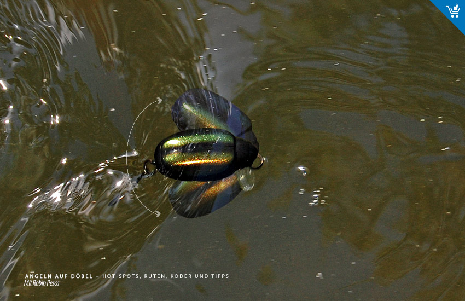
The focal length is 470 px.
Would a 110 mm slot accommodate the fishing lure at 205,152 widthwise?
Yes
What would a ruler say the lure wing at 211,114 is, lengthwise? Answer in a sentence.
The actual length of the lure wing at 211,114 is close to 30 mm.
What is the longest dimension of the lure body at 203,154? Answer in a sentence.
Measured along its longest side, the lure body at 203,154 is about 36 mm.
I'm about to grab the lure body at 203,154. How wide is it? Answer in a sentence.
The width across the lure body at 203,154 works out to 18 mm.
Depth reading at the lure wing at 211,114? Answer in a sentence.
The camera is separated from the lure wing at 211,114 by 172 mm.
